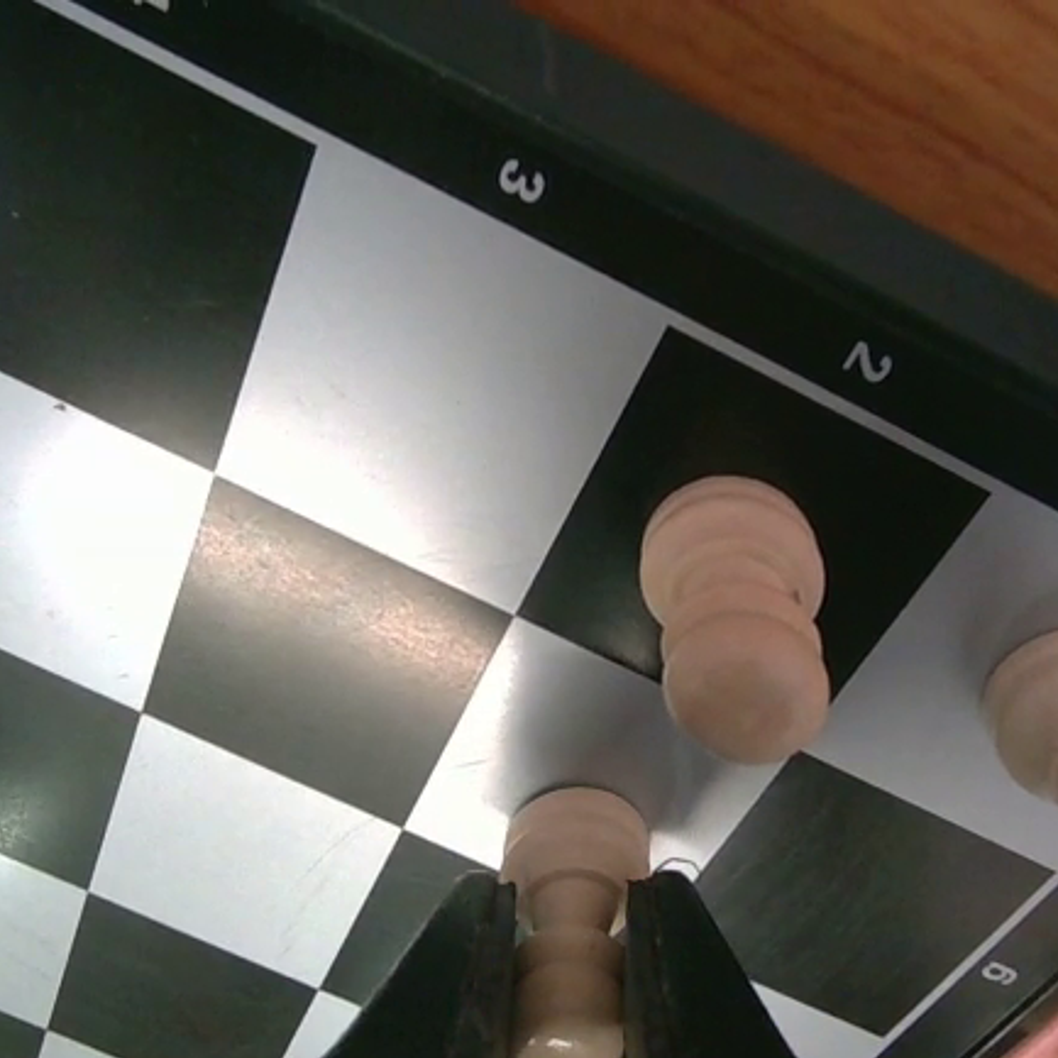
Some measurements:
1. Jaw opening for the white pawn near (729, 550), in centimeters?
1
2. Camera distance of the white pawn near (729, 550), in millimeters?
77
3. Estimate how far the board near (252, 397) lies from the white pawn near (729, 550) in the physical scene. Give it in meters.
0.05
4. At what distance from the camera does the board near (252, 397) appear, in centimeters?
9
